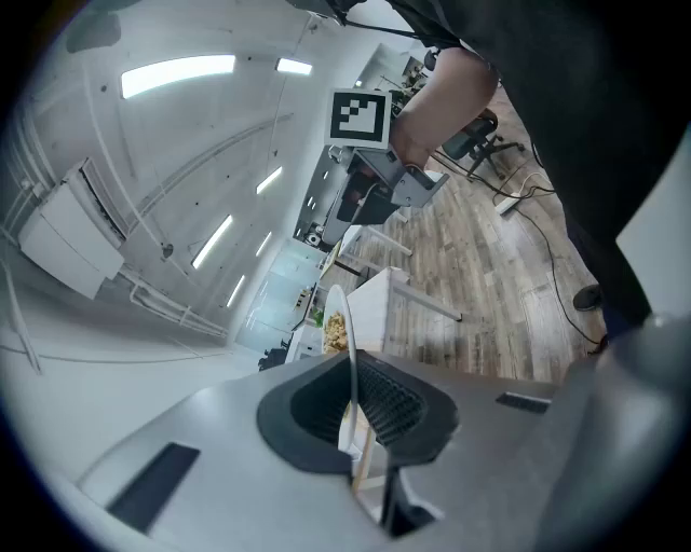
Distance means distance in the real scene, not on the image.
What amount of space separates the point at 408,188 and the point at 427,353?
4.436 feet

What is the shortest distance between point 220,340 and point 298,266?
3762mm

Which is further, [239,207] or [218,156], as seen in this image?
[239,207]

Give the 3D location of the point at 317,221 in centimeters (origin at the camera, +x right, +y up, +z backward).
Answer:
(-111.6, 198.2, -592.4)

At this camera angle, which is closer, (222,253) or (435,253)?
(435,253)

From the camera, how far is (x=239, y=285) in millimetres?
4959

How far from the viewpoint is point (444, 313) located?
3.199ft

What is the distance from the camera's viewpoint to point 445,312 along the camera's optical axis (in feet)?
3.160

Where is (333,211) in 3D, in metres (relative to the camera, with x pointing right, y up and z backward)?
(-0.018, 0.077, -0.193)

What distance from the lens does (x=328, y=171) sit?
15.536ft

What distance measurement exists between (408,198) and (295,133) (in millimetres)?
5477

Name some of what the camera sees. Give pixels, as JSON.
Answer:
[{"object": "plate", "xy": [351, 332]}]

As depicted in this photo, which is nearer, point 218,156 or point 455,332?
point 455,332

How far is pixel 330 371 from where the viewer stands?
8.3 cm

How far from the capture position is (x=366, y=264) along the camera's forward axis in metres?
2.266

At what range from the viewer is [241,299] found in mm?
5038

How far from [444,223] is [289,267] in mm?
5341

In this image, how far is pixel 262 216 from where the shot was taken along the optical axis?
17.421 feet
